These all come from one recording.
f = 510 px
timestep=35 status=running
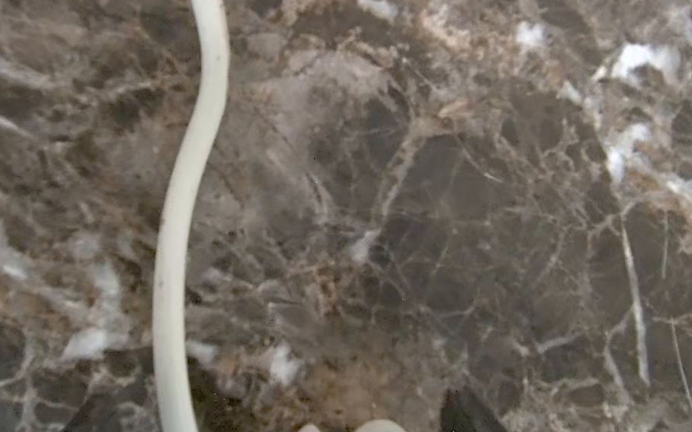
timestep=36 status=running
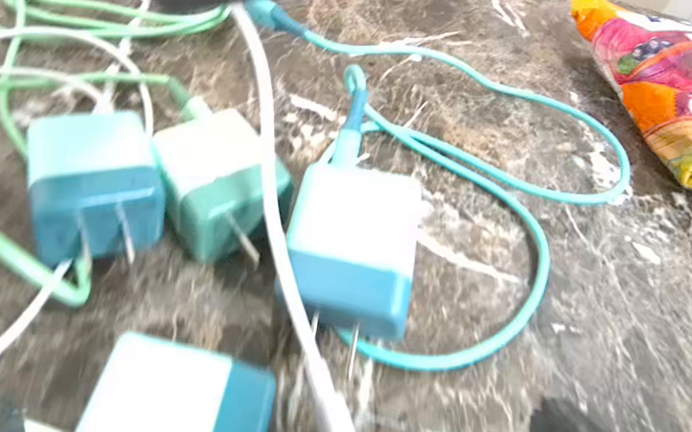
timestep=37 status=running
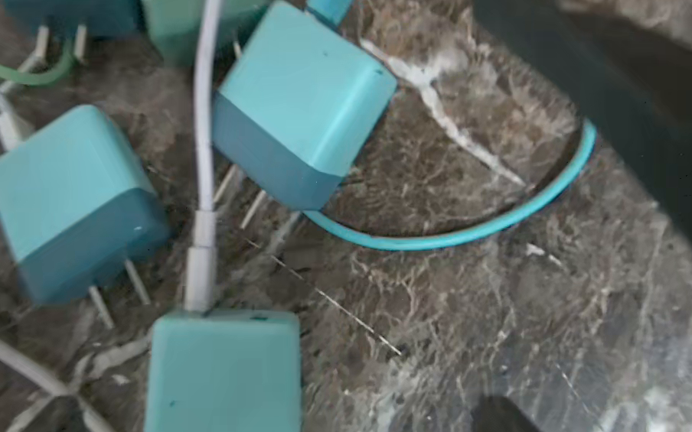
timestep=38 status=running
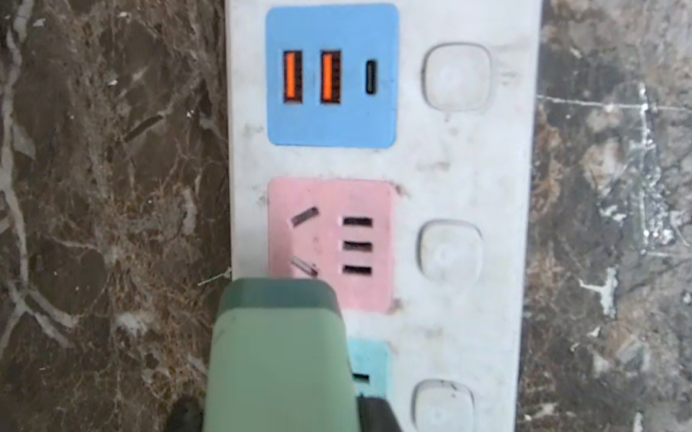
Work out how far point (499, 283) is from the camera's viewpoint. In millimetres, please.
Looks like 141 mm.
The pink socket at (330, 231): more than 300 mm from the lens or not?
Nope.
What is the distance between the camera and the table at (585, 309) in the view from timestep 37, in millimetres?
I'd say 173 mm.
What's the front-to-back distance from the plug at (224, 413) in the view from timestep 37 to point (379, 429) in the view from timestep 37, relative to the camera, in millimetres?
Around 29 mm, I think.
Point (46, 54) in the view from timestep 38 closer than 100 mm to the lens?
Nope.
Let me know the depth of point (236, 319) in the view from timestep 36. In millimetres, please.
Looks like 179 mm.
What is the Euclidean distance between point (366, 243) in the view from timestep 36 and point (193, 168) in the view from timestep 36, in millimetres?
My estimate is 66 mm.
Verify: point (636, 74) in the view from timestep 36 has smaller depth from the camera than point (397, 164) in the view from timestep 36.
Nope.
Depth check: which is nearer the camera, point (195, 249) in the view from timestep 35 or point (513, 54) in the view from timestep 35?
It looks like point (195, 249) in the view from timestep 35 is nearer.
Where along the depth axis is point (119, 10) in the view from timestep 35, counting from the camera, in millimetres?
Around 106 mm.
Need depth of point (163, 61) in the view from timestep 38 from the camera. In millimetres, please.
Looks like 161 mm.
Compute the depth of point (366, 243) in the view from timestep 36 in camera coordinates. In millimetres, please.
Maybe 166 mm.
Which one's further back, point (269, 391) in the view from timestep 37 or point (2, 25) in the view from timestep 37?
Point (2, 25) in the view from timestep 37 sits farther back.
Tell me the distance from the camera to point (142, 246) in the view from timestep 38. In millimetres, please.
Its depth is about 180 mm.
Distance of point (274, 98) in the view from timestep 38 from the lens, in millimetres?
Around 132 mm.
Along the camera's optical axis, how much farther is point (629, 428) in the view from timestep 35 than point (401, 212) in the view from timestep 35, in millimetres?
31 mm behind.
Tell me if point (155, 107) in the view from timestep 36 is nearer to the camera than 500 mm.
Yep.
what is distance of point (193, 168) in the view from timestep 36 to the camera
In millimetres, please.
Looks like 178 mm.
